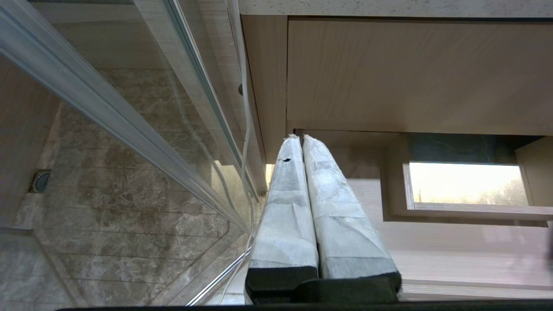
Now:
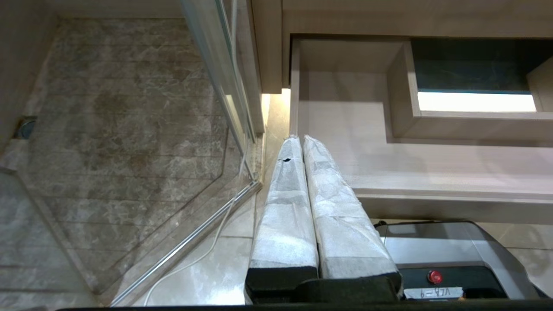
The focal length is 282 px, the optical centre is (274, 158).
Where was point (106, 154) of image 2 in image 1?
[117, 210]
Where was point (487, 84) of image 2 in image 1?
[479, 158]
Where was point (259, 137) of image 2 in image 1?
[263, 196]
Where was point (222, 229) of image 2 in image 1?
[229, 286]
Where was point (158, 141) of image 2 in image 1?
[167, 198]
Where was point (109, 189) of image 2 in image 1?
[121, 246]
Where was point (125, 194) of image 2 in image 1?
[136, 251]
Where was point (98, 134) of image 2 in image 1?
[109, 189]
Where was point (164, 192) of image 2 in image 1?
[173, 250]
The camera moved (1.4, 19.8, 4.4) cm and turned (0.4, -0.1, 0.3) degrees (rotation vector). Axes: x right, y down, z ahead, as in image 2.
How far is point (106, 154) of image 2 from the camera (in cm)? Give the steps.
In image 1: (117, 210)
Lens distortion: small
Corrected for the turn = (117, 210) rotated by (-0.4, 0.1, -0.3) degrees = (118, 213)
Disparity in y = 213 - 154 = 59 px
Pixels from centre = 213 - 158 = 55 px
Depth = (focal length * move down - pixels from centre * move ahead) / disparity = (282 * 19.8 - 55 * 4.4) / 59 = (5583.6 - 242) / 59 = 5341.6 / 59 = 90.5 cm
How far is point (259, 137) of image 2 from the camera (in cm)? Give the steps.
In image 1: (263, 196)
Lens distortion: small
Corrected for the turn = (263, 196) rotated by (-0.4, 0.1, -0.3) degrees = (264, 198)
Disparity in y = 198 - 137 = 61 px
Pixels from centre = 198 - 158 = 40 px
Depth = (focal length * move down - pixels from centre * move ahead) / disparity = (282 * 19.8 - 40 * 4.4) / 61 = (5583.6 - 176) / 61 = 5407.6 / 61 = 88.6 cm
